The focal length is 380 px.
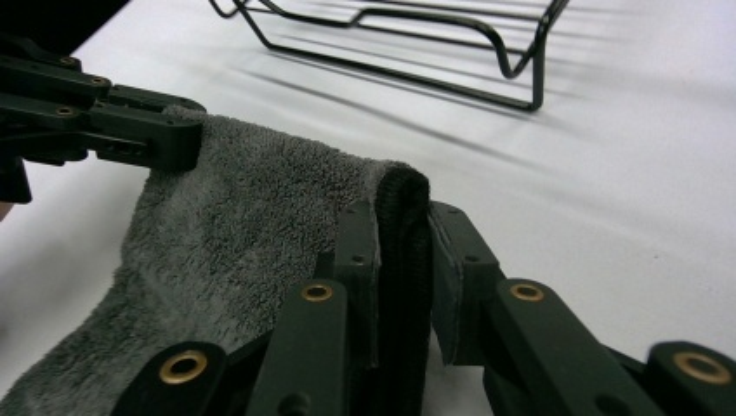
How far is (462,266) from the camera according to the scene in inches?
2.92

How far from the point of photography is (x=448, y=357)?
0.264 ft

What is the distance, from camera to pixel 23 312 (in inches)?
8.65

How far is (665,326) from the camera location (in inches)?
4.38

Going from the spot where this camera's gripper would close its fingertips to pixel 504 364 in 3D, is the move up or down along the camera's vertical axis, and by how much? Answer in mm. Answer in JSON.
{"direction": "down", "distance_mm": 19}

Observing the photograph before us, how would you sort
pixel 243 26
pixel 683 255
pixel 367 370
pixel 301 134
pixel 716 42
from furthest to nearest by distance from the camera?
1. pixel 243 26
2. pixel 301 134
3. pixel 716 42
4. pixel 683 255
5. pixel 367 370

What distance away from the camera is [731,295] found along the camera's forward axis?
0.359 feet

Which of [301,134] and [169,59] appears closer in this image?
[301,134]

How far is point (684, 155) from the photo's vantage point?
0.437 feet

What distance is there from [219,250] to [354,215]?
0.080 meters

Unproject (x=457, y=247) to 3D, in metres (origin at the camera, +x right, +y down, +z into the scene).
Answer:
(0.019, 0.008, 0.080)

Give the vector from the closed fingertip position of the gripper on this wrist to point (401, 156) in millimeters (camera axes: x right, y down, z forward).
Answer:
(8, -33, 66)

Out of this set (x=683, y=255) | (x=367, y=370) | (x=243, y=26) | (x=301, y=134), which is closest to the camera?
(x=367, y=370)

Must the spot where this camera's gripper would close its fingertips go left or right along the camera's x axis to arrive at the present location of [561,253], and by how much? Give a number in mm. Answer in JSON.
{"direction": "right", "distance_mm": 59}

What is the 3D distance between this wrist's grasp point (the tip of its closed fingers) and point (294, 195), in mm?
42

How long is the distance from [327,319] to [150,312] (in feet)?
0.444

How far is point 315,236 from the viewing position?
0.394 ft

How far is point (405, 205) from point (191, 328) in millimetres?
105

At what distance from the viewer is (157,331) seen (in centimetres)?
15.6

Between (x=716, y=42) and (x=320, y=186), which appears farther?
(x=716, y=42)

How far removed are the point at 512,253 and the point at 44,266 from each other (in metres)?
0.276

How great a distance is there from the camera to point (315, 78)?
0.233 m

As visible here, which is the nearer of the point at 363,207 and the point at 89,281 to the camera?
the point at 363,207

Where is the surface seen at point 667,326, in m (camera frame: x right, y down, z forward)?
(0.089, 0.035, 0.111)

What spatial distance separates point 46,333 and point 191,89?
0.598ft

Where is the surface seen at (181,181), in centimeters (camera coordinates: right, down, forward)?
(-8.4, -1.3, 17.1)

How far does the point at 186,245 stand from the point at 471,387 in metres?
0.125
